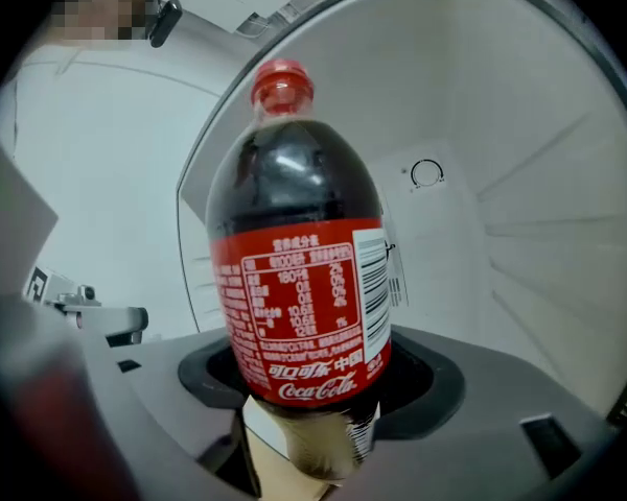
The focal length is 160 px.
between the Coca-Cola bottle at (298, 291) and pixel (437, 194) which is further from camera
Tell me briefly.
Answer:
Pixel (437, 194) is farther.
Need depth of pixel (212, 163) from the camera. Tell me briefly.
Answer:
Looks like 15.9 cm.
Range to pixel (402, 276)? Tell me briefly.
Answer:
It's roughly 22.4 cm from the lens.
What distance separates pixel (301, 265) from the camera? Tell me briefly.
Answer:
4.4 cm from the camera.
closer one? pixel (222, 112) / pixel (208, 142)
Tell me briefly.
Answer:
Closer: pixel (222, 112)
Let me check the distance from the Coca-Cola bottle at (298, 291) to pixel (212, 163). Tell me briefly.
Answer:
roughly 20.4 cm
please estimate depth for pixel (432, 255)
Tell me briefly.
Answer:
It's about 19.5 cm away.
